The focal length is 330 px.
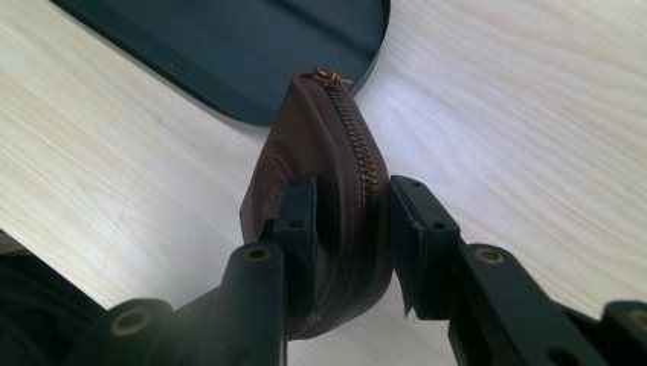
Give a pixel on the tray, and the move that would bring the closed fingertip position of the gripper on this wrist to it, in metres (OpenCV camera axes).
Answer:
(229, 46), offset (-0.077, -0.107, 0.130)

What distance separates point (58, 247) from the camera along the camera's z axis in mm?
265

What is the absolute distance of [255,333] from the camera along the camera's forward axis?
51mm

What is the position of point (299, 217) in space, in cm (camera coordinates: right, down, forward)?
(-0.6, 0.8, 8.1)

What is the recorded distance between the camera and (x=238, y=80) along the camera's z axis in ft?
0.799

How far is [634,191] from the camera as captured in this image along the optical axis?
0.227m

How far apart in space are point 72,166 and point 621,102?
1.330 ft

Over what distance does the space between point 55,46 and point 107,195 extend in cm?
12.2

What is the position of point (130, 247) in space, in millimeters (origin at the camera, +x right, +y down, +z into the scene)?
(-152, 51, 260)

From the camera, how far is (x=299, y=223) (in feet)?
0.259

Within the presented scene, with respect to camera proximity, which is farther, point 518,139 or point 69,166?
point 69,166

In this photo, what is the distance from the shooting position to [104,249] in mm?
262

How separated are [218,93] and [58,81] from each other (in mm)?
131

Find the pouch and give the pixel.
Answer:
(305, 144)

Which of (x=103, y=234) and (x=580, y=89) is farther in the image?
(x=103, y=234)

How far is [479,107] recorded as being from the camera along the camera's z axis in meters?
0.232

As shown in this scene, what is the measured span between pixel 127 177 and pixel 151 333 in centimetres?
23.9

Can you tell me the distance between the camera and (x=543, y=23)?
0.738 ft
